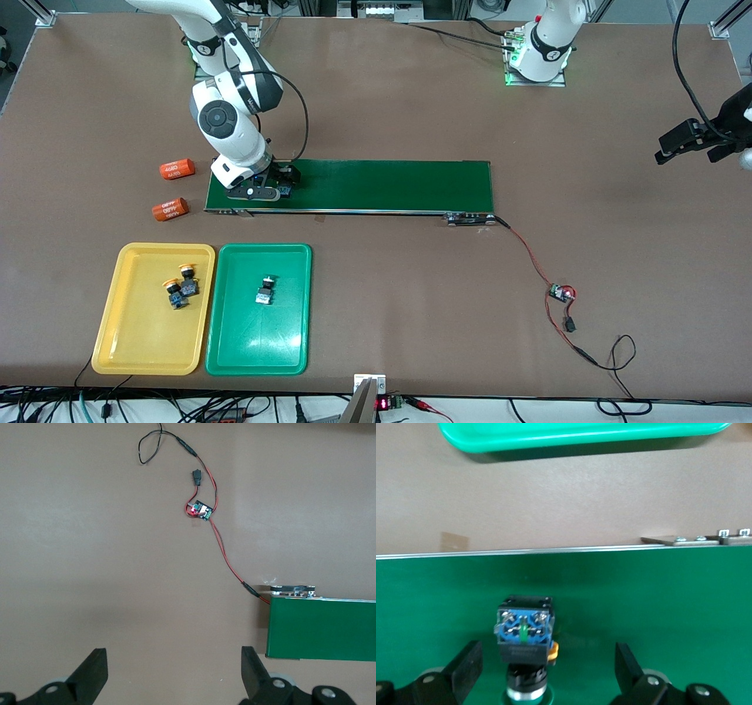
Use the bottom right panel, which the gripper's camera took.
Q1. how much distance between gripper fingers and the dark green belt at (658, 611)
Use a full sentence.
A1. From the fingertips, the distance to the dark green belt at (658, 611) comes to 8.3 cm.

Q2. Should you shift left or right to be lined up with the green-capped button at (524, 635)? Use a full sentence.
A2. In the photo, the green-capped button at (524, 635) is found to the left of the gripper.

